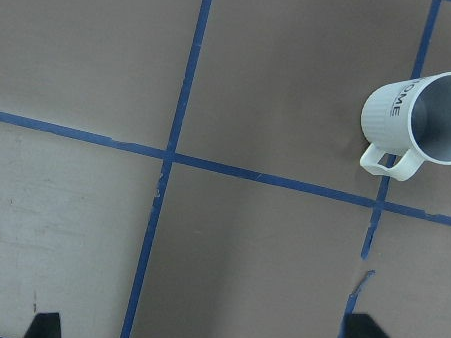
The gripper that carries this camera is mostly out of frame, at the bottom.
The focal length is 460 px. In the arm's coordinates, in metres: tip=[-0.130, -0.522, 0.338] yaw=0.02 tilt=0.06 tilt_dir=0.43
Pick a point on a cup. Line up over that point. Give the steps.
Cup: at (425, 122)
Going straight down, the gripper lands at: (156, 186)
Offset right in the picture ≈ 0.294 m
Offset up in the picture ≈ 0.067 m
Picture right, in the arm's axes = (cos(yaw), sin(yaw)) = (cos(0.02), sin(0.02)) = (1.000, 0.020)
Picture up, in the arm's axes = (-sin(yaw), cos(yaw)) = (-0.020, 1.000)
Move = offset right * picture right + offset up * picture up = 0.294 * (1.000, 0.020) + 0.067 * (-0.020, 1.000) = (0.293, 0.073) m
Goal = tip + move = (-0.130, -0.522) + (0.293, 0.073) = (0.163, -0.449) m
Length of the move = sqrt(0.293^2 + 0.073^2) = 0.302 m
Lined up already (within 0.02 m)? 0.302 >= 0.02, so no
